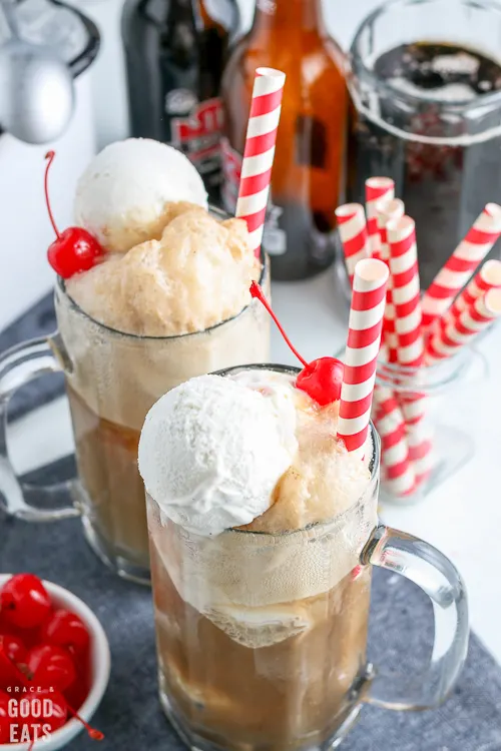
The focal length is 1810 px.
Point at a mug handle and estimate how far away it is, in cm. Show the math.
Position in the image: (445, 619)
Opposite edges: (415, 537), (429, 707)
Size in pixels = √((429 - 415)² + (707 - 537)²) = 171 px
Physical size ≈ 7.0 cm
Depth = focal length · physical size / size in pixels = 1810 · 7.0 / 171 = 74.1 cm
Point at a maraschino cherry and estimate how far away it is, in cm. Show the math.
Position in the image: (70, 241)
Opposite edges: (45, 154), (79, 270)
Size in pixels = √((79 - 45)² + (270 - 154)²) = 121 px
Physical size ≈ 5.2 cm
Depth = focal length · physical size / size in pixels = 1810 · 5.2 / 121 = 77.8 cm
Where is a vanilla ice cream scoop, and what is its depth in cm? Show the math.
Position in the image: (215, 454)
Opposite edges: (159, 506), (286, 400)
Size in pixels = √((286 - 159)² + (506 - 400)²) = 165 px
Physical size ≈ 6.2 cm
Depth = focal length · physical size / size in pixels = 1810 · 6.2 / 165 = 68.0 cm
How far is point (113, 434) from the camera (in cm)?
80.2
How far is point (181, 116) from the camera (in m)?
1.00
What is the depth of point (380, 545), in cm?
72.0
